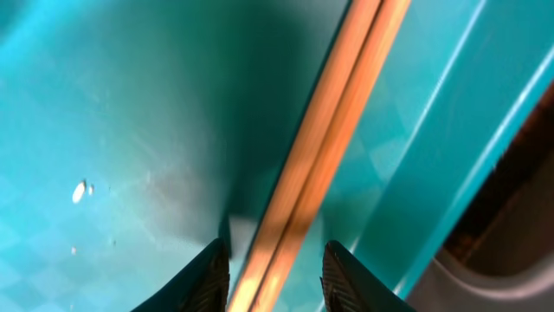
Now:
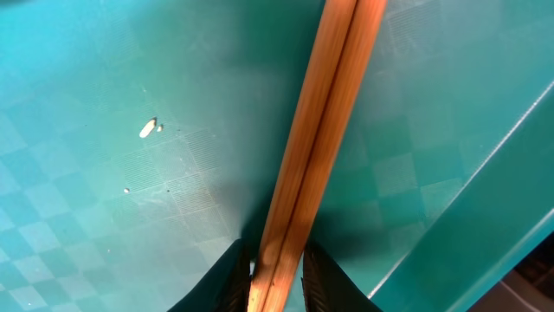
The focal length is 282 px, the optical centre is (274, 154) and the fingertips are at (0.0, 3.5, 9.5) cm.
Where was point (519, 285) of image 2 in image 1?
[449, 261]
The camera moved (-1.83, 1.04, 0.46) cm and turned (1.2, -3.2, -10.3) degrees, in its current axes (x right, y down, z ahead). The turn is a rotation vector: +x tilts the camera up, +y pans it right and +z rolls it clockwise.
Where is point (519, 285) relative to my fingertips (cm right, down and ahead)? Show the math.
Same point in image 1: (449, 261)
Lens distortion: small
Corrected for the turn = (449, 261) rotated by (-1.2, 3.2, 10.3) degrees = (449, 304)
Shift in x = 449 - 519 = -70 px
Pixels from centre = 449 - 274 = 175 px
Depth = (focal length * move right - pixels from centre * move ahead) / shift = (282 * (-1.83) - 175 * 0.46) / (-70) = (-516.06 - 80.5) / (-70) = -596.56 / (-70) = 8.5 cm
Right of the camera = (x - centre x) * depth / focal length = (519 - 274) * 8.5 / 282 = 7.4 cm
Down from the camera = (y - centre y) * depth / focal length = (285 - 154) * 8.5 / 282 = 3.9 cm
From the fingertips = (right, down, depth) - fingertips = (7.4, 3.9, 8.5) - (0.0, 3.5, 9.5) = (7.4, 0.4, -1.0) cm
Would the fingertips close on that exact spot? no
